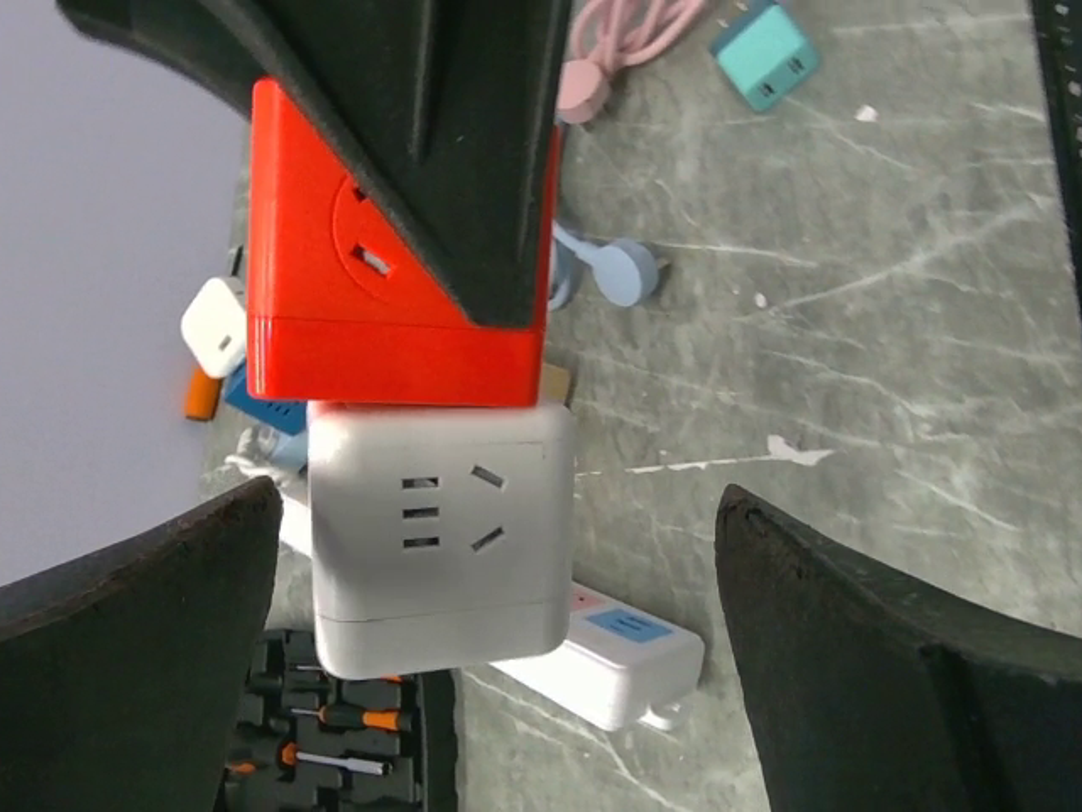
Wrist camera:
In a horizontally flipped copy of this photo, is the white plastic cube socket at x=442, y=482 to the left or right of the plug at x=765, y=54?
right

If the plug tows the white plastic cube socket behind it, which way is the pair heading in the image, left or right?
right

